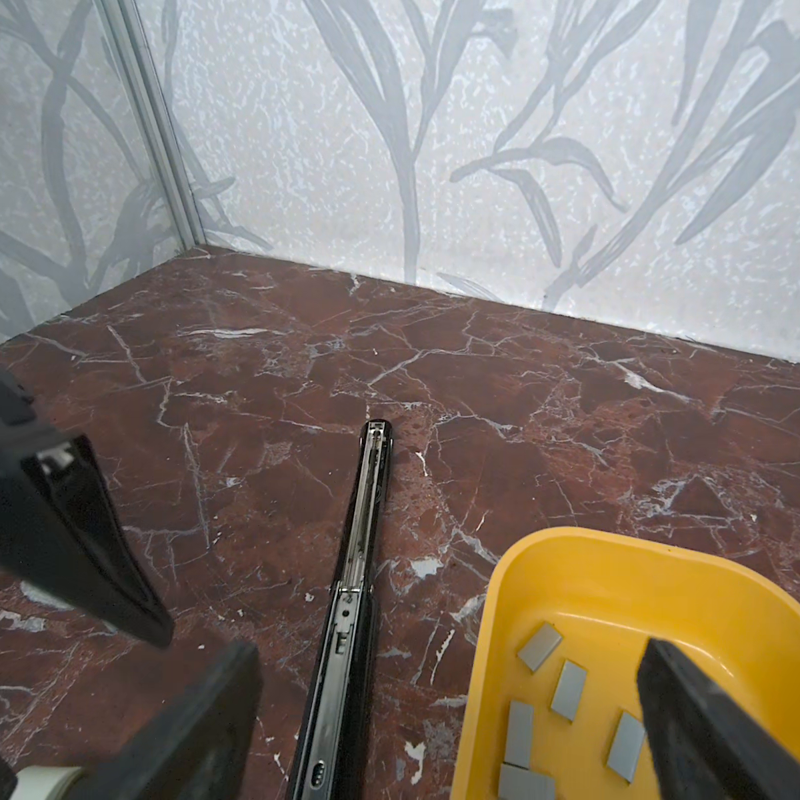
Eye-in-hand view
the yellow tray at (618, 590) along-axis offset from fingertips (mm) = 130
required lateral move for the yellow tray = right
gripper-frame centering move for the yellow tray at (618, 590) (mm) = right by 106 and down by 126
